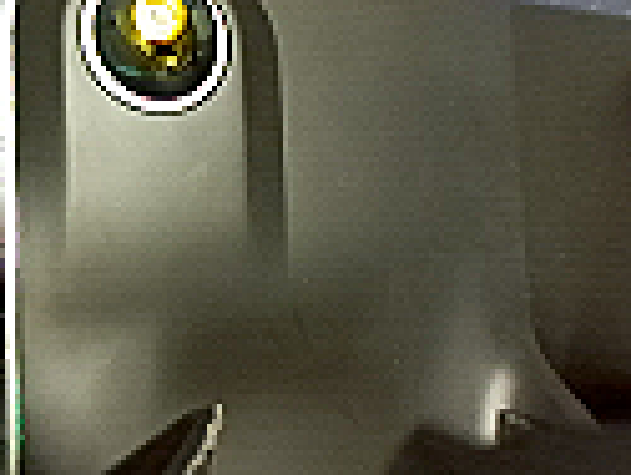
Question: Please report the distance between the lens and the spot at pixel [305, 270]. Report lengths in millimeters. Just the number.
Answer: 188

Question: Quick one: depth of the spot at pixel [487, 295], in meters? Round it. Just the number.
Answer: 0.22

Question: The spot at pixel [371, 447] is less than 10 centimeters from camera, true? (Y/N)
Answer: N

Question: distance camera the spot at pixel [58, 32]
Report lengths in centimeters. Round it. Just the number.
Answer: 15

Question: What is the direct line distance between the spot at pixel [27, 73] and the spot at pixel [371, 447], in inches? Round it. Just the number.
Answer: 8

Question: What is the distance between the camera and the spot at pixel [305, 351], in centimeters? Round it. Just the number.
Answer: 18

